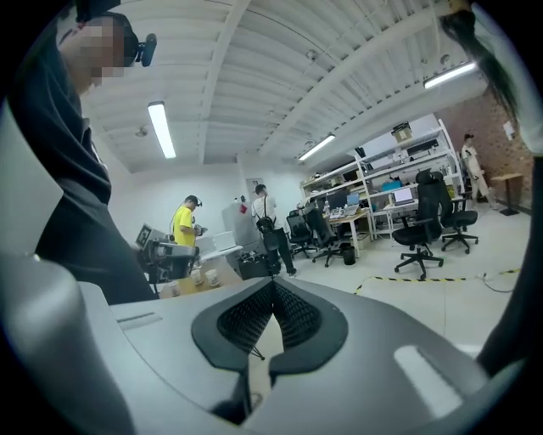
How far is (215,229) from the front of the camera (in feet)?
8.73

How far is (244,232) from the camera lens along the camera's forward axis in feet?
7.87

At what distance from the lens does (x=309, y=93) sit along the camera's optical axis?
1606 mm

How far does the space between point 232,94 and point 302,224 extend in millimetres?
2927

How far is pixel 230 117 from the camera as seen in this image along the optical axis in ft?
6.12

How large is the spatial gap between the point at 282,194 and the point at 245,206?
140.1cm

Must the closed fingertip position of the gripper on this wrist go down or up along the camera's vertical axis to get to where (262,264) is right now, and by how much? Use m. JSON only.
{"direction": "down", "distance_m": 0.817}

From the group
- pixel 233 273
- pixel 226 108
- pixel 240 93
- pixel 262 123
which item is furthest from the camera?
pixel 262 123

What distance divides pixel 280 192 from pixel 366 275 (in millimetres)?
2816

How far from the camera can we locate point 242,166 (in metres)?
3.02

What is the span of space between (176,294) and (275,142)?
9.918ft

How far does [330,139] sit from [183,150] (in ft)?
10.47

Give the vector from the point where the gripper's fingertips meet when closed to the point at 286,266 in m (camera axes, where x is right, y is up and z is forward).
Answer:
(0.204, -0.847, 1.950)

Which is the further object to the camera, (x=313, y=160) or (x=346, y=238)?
(x=313, y=160)

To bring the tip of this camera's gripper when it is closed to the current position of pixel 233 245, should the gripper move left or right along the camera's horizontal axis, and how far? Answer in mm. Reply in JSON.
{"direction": "left", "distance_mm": 618}

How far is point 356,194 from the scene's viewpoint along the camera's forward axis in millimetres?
2173

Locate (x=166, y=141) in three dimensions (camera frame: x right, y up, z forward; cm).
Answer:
(-153.6, 101.2, 138.1)

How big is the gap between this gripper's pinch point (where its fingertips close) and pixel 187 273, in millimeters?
309

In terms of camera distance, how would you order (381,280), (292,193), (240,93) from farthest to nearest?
1. (292,193)
2. (240,93)
3. (381,280)

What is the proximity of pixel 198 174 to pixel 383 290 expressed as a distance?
374.9cm

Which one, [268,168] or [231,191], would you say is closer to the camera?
[231,191]

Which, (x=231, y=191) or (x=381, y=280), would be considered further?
(x=231, y=191)

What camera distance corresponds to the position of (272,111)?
6.404 feet

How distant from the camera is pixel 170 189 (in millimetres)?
2289

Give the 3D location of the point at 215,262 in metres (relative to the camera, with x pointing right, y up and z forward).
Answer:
(-0.636, -0.540, 1.257)

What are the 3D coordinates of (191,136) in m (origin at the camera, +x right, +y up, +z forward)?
(-1.567, 1.433, 1.976)

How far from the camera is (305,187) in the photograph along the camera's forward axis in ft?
13.11
